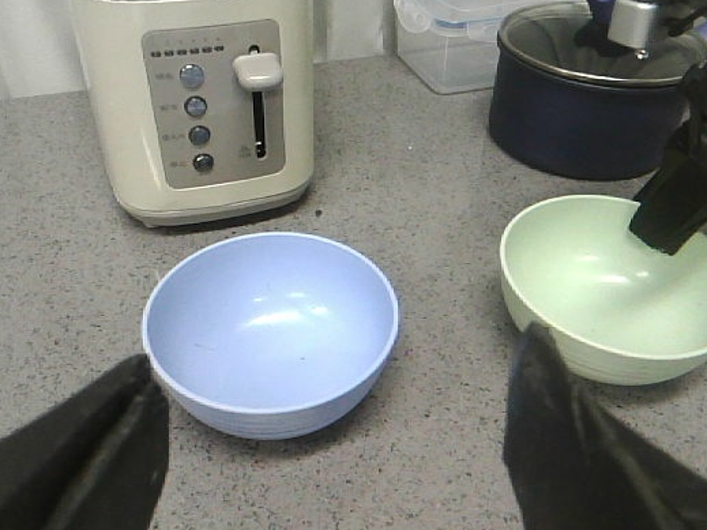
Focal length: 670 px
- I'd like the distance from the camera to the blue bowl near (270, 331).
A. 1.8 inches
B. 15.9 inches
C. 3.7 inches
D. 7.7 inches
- B. 15.9 inches
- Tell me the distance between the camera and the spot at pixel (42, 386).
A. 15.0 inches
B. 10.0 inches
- A. 15.0 inches
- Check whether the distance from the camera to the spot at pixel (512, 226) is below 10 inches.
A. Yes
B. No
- B. No
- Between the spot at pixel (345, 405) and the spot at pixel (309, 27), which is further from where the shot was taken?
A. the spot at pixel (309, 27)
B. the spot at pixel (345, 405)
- A. the spot at pixel (309, 27)
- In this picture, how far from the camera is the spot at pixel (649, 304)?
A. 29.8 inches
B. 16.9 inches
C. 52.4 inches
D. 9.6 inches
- B. 16.9 inches
